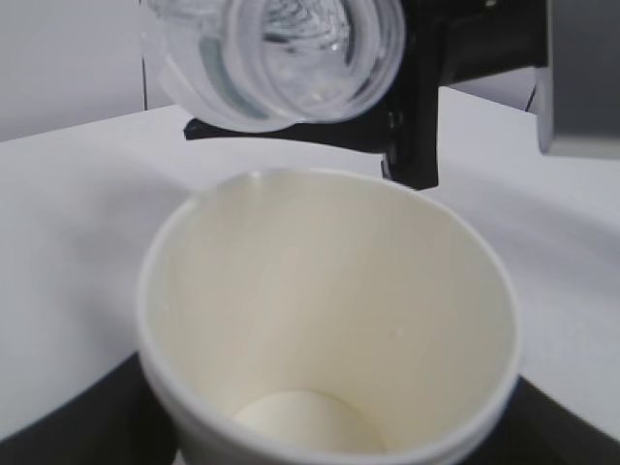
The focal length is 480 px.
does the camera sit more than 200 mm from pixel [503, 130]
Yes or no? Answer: Yes
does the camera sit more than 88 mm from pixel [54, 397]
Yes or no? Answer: Yes
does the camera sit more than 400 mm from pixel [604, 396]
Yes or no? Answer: No
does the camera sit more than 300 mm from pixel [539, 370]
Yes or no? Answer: No
